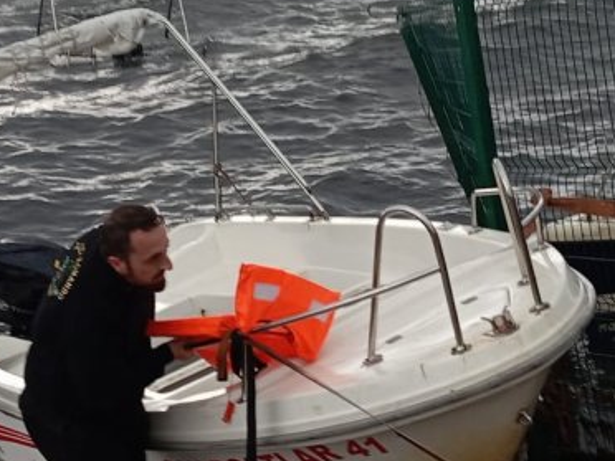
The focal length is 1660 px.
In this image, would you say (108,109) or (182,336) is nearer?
(182,336)

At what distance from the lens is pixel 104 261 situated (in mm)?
5737

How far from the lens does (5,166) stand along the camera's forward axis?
1785 cm

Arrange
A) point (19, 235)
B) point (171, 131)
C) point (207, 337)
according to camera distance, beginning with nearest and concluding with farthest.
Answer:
point (207, 337) < point (19, 235) < point (171, 131)

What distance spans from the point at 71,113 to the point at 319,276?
484 inches

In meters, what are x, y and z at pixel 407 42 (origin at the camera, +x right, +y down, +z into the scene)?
(0.47, -0.88, 7.76)

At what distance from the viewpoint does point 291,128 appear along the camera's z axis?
18167mm

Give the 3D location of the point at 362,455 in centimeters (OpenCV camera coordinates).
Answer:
(21, 83, 613)

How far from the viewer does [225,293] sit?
8.43 meters

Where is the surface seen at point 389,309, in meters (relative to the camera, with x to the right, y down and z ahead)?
(0.36, 0.35, 7.24)

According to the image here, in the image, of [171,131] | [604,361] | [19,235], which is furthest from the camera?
[171,131]

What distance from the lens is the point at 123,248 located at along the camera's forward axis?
566cm

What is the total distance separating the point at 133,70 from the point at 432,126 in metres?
6.14

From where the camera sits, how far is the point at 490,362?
235 inches

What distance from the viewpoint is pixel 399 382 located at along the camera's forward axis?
6010 mm

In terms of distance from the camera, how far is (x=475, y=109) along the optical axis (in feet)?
23.4

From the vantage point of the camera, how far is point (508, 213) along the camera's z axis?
20.7 ft

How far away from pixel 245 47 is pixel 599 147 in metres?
13.9

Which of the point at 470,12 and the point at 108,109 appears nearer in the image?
the point at 470,12

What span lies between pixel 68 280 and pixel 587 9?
9.96 feet

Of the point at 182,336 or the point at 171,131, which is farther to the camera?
the point at 171,131

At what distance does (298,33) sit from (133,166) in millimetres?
7562

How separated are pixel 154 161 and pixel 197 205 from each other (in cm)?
208
